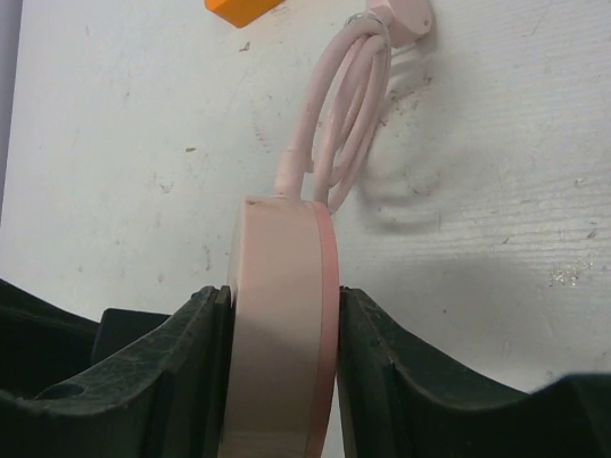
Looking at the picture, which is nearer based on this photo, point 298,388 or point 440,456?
point 440,456

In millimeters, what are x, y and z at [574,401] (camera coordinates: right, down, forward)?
(18, 11, 33)

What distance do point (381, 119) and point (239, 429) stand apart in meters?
0.215

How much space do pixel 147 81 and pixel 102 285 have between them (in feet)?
0.650

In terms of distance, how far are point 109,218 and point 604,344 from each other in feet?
1.355

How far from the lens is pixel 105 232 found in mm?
474

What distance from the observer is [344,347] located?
121 millimetres

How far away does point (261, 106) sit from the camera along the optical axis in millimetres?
360

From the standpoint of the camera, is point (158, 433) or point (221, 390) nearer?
point (158, 433)

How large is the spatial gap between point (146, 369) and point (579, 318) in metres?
0.203

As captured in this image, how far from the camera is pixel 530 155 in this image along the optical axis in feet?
0.792

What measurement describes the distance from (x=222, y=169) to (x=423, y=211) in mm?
170

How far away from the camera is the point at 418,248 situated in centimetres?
27.1

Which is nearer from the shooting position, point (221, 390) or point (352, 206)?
point (221, 390)

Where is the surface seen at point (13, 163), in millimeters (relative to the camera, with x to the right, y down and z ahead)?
(-386, -87, 636)

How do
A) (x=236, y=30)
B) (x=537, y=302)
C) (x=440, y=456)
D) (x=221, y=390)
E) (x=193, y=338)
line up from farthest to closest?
1. (x=236, y=30)
2. (x=537, y=302)
3. (x=221, y=390)
4. (x=193, y=338)
5. (x=440, y=456)

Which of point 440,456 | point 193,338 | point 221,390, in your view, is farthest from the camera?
point 221,390

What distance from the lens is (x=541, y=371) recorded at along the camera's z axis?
22.7 centimetres

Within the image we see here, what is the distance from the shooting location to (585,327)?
21.8cm

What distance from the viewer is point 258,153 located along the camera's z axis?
14.00 inches

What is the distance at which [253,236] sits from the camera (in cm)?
13.9

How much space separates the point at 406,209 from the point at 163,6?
0.325 meters

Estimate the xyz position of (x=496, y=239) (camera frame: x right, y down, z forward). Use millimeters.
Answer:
(94, 5, 246)
